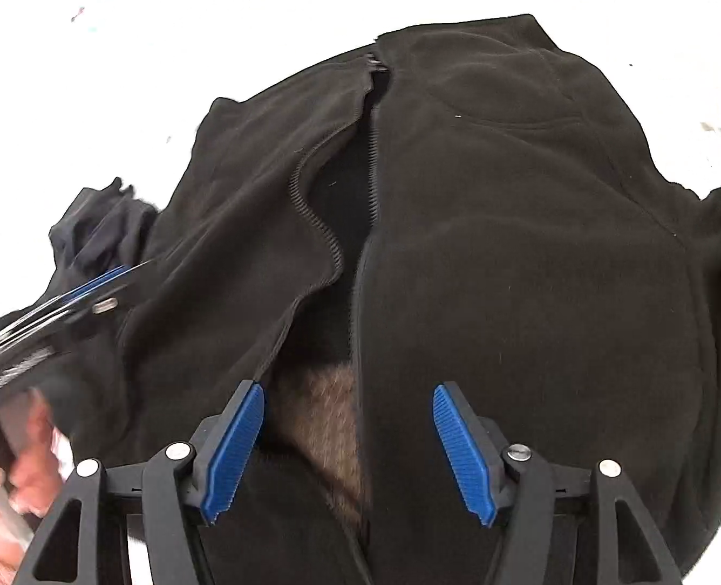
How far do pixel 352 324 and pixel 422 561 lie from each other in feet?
0.489

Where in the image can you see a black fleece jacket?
(509, 252)

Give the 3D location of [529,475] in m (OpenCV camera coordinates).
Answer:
(0.041, 0.043, 0.063)

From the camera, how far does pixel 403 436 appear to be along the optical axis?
0.167 meters

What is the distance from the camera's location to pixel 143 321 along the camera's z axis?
0.227 m

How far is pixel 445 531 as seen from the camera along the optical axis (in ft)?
0.455

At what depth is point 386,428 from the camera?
0.171 meters

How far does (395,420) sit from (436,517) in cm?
6.0

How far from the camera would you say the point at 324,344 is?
8.13 inches

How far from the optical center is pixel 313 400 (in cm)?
19.3

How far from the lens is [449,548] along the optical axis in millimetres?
134

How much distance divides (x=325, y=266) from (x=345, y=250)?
0.018 m

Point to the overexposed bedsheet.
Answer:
(77, 84)

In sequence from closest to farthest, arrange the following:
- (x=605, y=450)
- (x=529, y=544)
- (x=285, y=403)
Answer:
(x=529, y=544) < (x=605, y=450) < (x=285, y=403)

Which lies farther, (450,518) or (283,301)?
(283,301)

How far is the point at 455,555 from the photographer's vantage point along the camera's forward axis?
0.131m

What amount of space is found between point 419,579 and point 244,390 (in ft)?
0.477

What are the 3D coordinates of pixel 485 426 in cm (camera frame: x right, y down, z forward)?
(3.6, 3.8, 8.5)

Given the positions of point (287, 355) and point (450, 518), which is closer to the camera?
point (450, 518)
